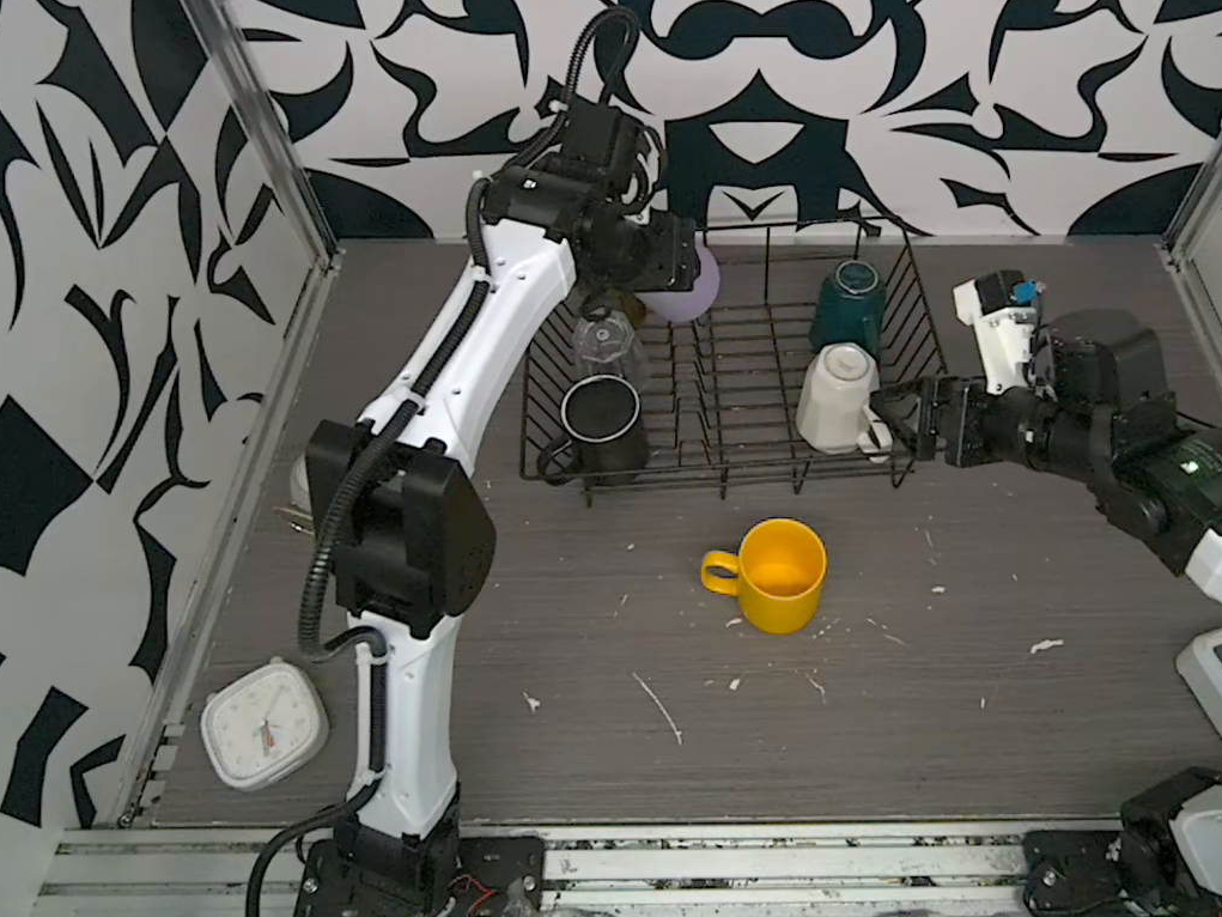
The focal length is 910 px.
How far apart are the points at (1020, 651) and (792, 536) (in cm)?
25.3
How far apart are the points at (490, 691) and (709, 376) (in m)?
0.407
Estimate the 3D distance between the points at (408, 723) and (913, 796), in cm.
45.7
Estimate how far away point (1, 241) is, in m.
0.726
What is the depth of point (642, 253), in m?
0.789
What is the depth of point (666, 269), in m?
0.802
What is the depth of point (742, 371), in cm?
108.0
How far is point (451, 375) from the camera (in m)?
0.554
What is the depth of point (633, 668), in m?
0.869
